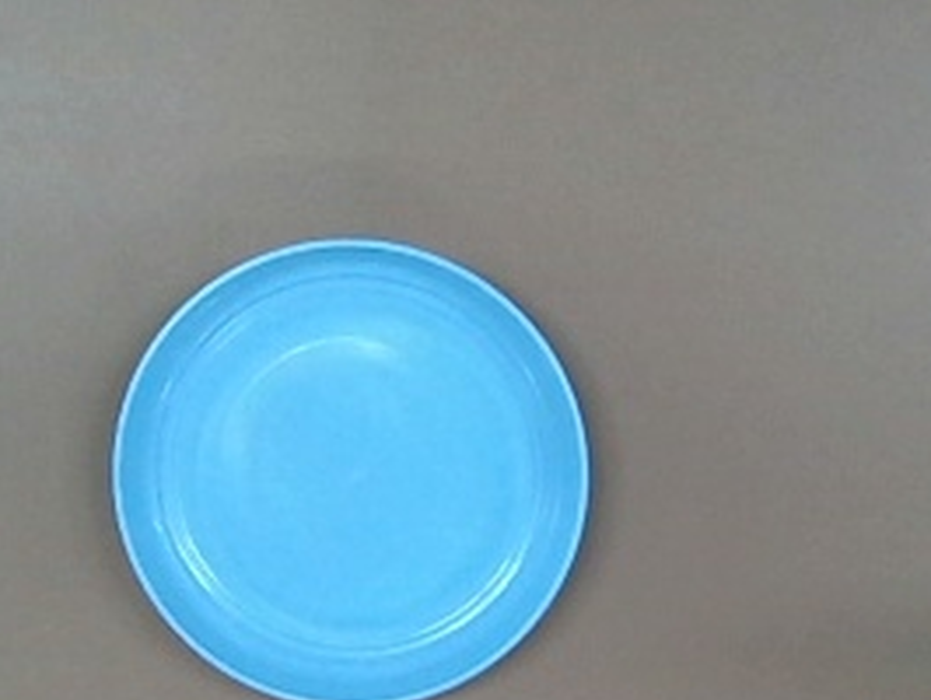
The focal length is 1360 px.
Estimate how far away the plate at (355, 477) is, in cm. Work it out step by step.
Physical size ≈ 20.0 cm
Edges: (113, 476), (589, 476)
Size in the image = 589 − 113 = 476 px
Depth = focal length × physical size ÷ size in the image = 1360 × 20.0 ÷ 476 = 57.1 cm
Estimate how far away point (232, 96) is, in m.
0.568
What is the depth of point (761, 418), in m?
0.591
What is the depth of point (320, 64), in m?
0.566
